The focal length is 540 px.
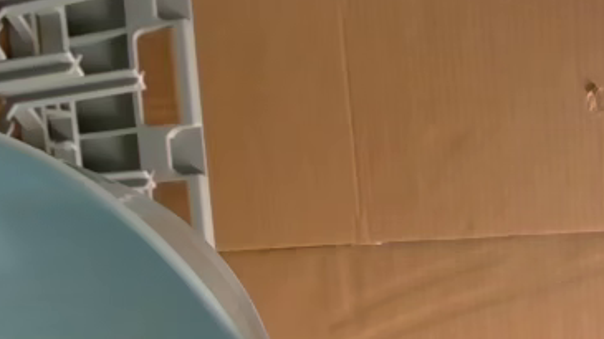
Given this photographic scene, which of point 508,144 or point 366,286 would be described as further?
point 366,286

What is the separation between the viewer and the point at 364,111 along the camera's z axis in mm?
474

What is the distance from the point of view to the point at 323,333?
49.8 centimetres

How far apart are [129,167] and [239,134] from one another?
182 millimetres

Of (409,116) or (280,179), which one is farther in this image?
(280,179)

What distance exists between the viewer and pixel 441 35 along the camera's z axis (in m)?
0.452

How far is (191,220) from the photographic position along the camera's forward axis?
0.329 m

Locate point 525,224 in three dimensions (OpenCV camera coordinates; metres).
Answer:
(0.184, 0.045, 0.443)

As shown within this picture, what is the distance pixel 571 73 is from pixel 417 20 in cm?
12.8

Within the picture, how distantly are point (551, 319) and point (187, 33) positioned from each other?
36.5cm

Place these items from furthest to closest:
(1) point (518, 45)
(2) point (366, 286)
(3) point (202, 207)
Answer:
1. (2) point (366, 286)
2. (1) point (518, 45)
3. (3) point (202, 207)

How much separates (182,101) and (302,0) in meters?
0.200

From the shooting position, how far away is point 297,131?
1.614 ft

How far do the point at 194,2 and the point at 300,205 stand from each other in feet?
0.704

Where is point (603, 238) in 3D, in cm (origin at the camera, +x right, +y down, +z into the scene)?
(24.0, 5.6, 42.8)

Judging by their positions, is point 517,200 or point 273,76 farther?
point 273,76

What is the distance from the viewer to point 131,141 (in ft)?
1.105

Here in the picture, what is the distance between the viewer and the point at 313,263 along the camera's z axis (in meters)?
0.497

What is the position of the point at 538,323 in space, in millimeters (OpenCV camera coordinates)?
(199, 129, 446)

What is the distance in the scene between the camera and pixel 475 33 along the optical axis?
0.445 m

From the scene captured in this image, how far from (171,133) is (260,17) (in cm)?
20.3

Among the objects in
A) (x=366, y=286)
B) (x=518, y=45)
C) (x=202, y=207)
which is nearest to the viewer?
(x=202, y=207)

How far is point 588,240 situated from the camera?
1.415 ft
